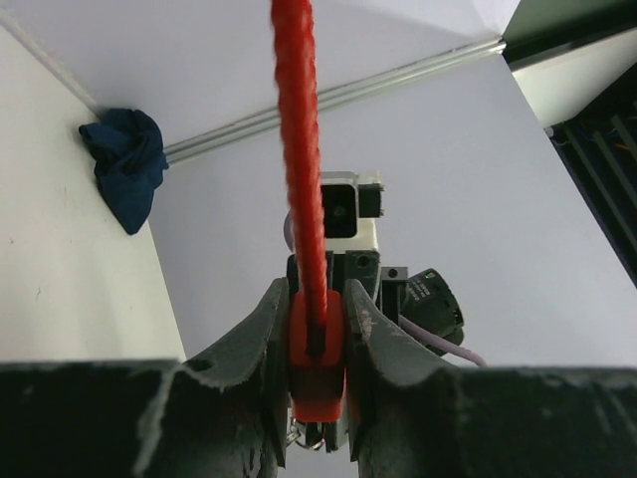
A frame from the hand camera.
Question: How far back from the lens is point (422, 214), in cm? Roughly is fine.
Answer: 85 cm

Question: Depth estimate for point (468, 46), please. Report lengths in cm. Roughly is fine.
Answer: 94 cm

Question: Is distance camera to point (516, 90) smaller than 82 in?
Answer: Yep

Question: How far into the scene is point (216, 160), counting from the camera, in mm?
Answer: 896 mm

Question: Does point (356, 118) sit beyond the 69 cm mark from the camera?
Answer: Yep

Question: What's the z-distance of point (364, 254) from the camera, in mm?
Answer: 238 mm

